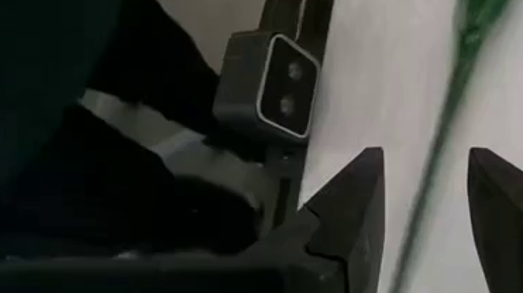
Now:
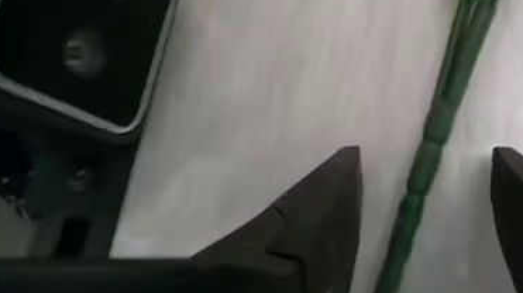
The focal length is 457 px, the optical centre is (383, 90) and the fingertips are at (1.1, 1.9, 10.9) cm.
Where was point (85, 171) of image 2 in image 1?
[287, 156]
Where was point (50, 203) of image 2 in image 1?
[274, 171]
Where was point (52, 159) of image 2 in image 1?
[275, 150]
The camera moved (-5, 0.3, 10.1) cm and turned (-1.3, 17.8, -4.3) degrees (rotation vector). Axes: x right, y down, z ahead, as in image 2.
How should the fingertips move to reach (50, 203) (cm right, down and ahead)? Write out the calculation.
Same point in image 1: (274, 171)
Lens distortion: too large to triangulate
Depth by eye: about 9.6 cm
Right of the camera = (x - centre x) * depth / focal length = (50 - 383) * 9.6 / 457 = -7.0 cm
Down from the camera = (y - centre y) * depth / focal length = (203 - 90) * 9.6 / 457 = 2.4 cm
Offset = (right, down, depth) - fingertips = (-7.0, 2.4, 9.6) - (1.1, 1.9, 10.9) = (-8.1, 0.5, -1.3) cm
Is that point where the fingertips would close? no
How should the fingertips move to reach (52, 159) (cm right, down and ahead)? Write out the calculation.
Same point in image 1: (275, 150)
Lens distortion: too large to triangulate
Depth by eye: about 9.4 cm
Right of the camera = (x - centre x) * depth / focal length = (52 - 383) * 9.4 / 457 = -6.8 cm
Down from the camera = (y - centre y) * depth / focal length = (159 - 90) * 9.4 / 457 = 1.4 cm
Offset = (right, down, depth) - fingertips = (-6.8, 1.4, 9.4) - (1.1, 1.9, 10.9) = (-7.9, -0.5, -1.5) cm
Is that point where the fingertips would close? no
